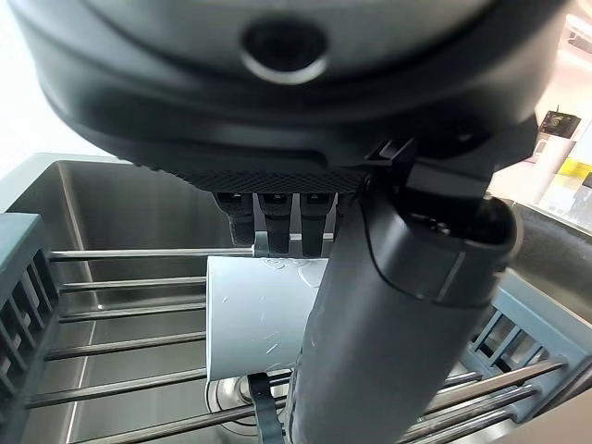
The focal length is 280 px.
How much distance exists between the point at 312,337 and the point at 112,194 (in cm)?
32.3

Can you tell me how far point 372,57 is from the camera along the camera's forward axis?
49mm

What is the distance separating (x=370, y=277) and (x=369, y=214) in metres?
0.02

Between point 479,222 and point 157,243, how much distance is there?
370mm

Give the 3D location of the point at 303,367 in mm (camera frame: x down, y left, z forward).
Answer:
(51, 2, 108)

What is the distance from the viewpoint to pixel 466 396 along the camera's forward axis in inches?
7.07

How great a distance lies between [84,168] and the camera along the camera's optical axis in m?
0.30

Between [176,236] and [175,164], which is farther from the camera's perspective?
[176,236]

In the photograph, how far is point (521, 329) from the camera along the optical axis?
24.6cm

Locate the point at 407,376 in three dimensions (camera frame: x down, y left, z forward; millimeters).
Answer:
(44, -30, 86)

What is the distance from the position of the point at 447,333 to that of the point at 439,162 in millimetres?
46

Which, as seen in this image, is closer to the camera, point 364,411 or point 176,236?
point 364,411

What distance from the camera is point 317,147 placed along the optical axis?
6.4 cm

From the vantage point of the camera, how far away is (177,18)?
43mm

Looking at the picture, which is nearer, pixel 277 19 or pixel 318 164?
pixel 277 19

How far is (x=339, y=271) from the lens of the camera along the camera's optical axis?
8.9cm

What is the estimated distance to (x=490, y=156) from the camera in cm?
6.6

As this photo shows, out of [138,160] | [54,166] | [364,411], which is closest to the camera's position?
[138,160]

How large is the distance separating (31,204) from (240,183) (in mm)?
256

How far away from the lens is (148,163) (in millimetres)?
69

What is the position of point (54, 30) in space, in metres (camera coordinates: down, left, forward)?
(-0.032, 0.041, 0.044)

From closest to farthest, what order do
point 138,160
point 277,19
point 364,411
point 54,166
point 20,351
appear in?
point 277,19 < point 138,160 < point 364,411 < point 20,351 < point 54,166

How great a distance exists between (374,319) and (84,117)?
83 mm
